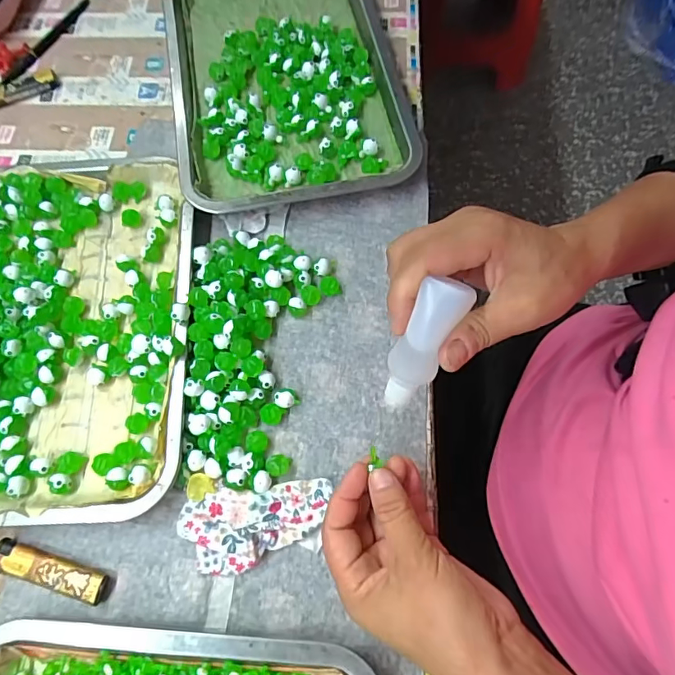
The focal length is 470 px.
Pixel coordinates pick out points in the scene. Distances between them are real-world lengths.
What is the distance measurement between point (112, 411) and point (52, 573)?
0.111 m

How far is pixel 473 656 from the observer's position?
0.238 metres

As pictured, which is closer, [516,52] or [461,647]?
[461,647]

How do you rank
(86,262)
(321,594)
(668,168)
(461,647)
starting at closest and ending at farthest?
1. (461,647)
2. (321,594)
3. (668,168)
4. (86,262)

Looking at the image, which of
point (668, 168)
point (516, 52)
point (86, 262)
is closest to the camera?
point (668, 168)

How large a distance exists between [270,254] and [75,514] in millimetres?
236

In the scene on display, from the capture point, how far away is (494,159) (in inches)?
45.45

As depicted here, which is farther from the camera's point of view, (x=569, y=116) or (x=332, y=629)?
(x=569, y=116)

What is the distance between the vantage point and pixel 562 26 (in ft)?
3.998

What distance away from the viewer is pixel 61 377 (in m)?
0.359

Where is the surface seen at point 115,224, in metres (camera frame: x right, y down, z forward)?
(-0.197, -0.100, 0.402)

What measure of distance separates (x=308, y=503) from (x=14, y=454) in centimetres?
21.7

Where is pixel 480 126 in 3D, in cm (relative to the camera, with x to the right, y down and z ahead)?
(34.1, -51.1, 115.1)

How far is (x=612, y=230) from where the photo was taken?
0.952 ft

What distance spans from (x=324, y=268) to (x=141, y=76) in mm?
289

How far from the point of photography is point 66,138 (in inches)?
17.19

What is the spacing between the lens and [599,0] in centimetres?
123.6

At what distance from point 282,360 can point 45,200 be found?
0.255 m

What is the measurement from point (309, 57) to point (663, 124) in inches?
44.35

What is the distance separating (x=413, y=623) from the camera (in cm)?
25.0

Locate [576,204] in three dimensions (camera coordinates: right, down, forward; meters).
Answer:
(0.561, -0.319, 1.155)

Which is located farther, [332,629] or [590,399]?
[590,399]

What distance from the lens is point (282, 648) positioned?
11.31 inches
